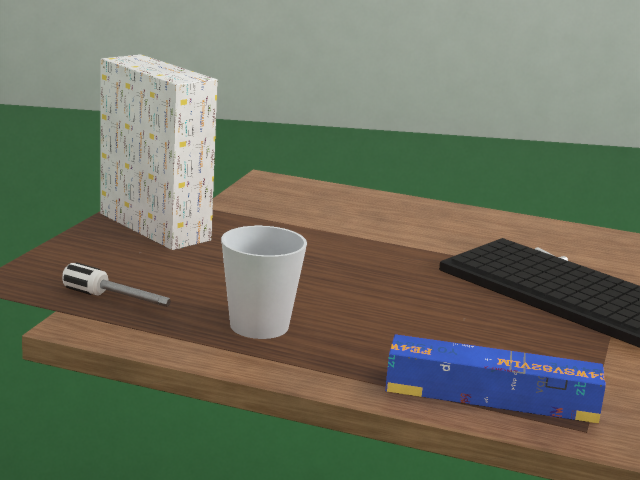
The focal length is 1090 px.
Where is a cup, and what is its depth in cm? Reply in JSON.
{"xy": [262, 278], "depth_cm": 106.8}
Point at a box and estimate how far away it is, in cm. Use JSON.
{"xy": [496, 378], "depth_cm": 99.1}
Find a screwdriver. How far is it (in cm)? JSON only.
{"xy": [100, 283], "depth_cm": 116.2}
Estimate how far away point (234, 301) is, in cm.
109.4
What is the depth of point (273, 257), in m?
1.058
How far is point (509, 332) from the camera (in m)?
1.158
